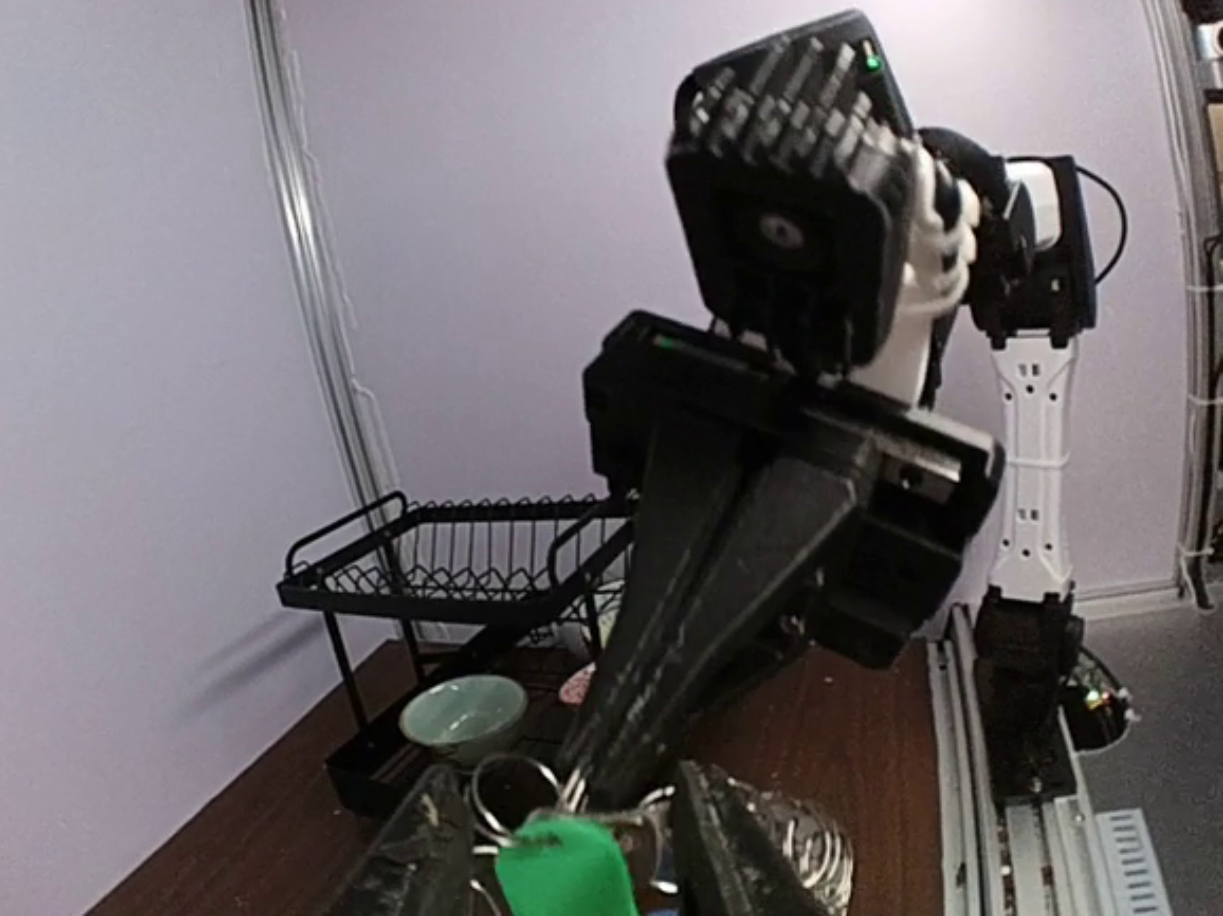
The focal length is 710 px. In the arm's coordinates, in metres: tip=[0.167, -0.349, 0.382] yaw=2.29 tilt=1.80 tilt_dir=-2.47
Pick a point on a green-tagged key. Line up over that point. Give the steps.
Green-tagged key: pixel (561, 868)
Where the gripper would land: (598, 882)
Error right in the image ≈ -0.006 m
Error up in the image ≈ 0.004 m
Image right, in the arm's axes = (cos(yaw), sin(yaw)) = (cos(2.29), sin(2.29)) = (-0.659, 0.752)
Image up, in the arm's axes = (-sin(yaw), cos(yaw)) = (-0.752, -0.659)
Move = error right · image right + error up · image up = -0.006 · (-0.659, 0.752) + 0.004 · (-0.752, -0.659) = (0.001, -0.007) m
Goal = tip + move = (0.167, -0.349) + (0.001, -0.007) = (0.168, -0.356) m
Length of the move = √(0.001² + (-0.007)²) = 0.007 m
Already lined up (within 0.02 m)? 0.007 < 0.02, so yes
